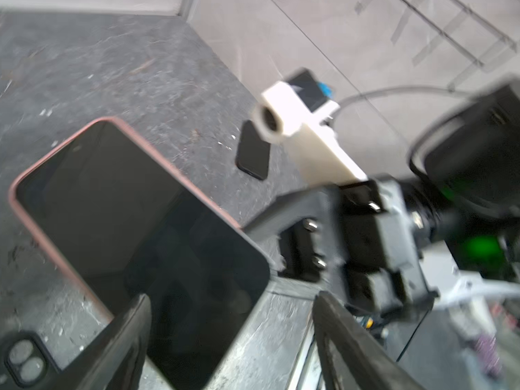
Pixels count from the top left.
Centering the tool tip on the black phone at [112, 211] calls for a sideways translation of 69 millimetres left.
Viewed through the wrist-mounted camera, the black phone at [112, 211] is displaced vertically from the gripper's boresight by 12 millimetres up.
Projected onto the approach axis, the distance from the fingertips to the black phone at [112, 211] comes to 49 millimetres.
